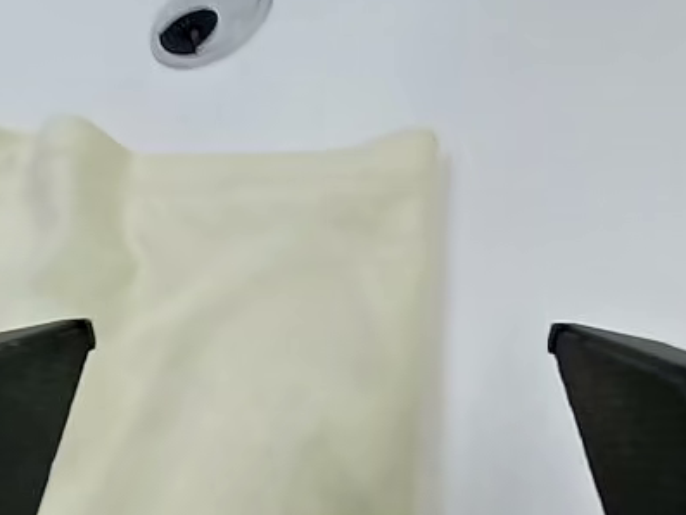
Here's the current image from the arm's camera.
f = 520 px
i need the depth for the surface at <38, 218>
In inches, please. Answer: 7.8 in.
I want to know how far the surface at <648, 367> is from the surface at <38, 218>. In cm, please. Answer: 20.4 cm.
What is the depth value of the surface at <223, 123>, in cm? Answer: 20.2 cm.
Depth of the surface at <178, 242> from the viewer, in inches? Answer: 7.0 in.
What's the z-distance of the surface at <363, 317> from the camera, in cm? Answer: 14.6 cm.
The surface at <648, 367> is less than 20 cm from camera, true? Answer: Yes.
